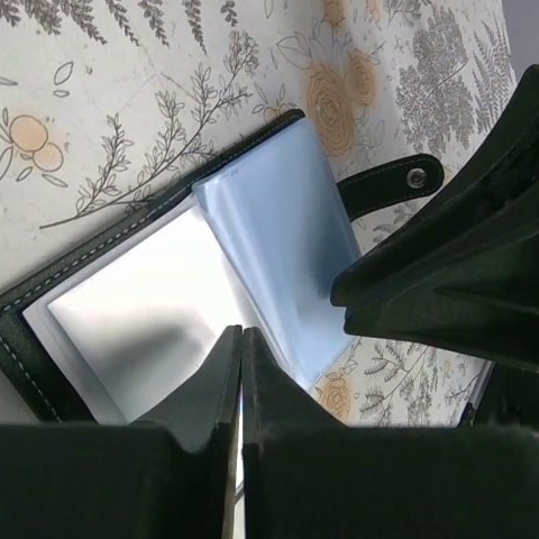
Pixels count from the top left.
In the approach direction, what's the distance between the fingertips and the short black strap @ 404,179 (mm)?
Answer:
101 mm
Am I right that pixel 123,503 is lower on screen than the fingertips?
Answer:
Yes
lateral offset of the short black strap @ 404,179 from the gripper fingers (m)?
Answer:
Right 0.075 m
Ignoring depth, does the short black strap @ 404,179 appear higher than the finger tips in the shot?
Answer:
Yes
